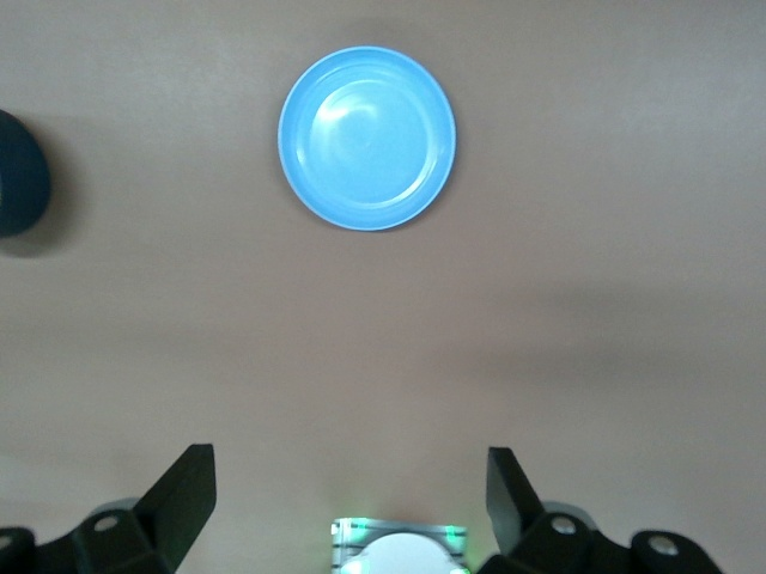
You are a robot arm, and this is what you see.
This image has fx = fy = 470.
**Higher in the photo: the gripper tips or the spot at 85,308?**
The spot at 85,308

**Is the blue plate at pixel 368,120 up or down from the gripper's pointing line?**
Up

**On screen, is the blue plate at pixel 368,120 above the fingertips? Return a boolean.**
True

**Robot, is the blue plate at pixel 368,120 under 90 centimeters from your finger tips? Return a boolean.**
True

